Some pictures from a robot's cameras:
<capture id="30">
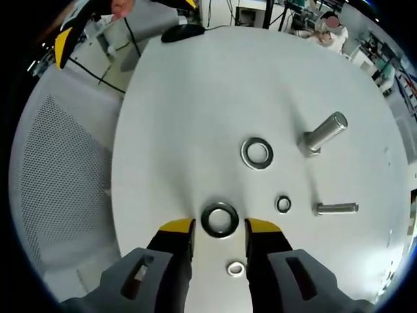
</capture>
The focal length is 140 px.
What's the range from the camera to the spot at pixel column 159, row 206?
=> 12.9 centimetres.
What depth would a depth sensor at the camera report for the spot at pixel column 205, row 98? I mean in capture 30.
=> 16.7 centimetres.
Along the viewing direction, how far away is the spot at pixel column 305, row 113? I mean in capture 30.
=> 15.9 centimetres.
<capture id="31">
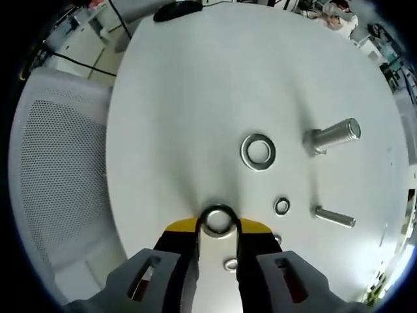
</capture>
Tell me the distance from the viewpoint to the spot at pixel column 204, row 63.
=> 14.2 centimetres.
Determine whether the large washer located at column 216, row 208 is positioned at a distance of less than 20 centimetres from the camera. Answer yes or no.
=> Yes.
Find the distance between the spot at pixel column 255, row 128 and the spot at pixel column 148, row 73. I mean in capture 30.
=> 20.9 centimetres.
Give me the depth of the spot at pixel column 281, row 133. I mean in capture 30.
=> 15.0 centimetres.
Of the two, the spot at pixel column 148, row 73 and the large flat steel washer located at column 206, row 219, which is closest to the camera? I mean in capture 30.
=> The large flat steel washer located at column 206, row 219.
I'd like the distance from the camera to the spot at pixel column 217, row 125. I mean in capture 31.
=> 13.3 centimetres.
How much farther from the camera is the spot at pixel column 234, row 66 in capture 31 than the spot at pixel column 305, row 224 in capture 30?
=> 2.3 centimetres.
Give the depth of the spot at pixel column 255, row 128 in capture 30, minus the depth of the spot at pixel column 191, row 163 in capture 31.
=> 2.2 centimetres.
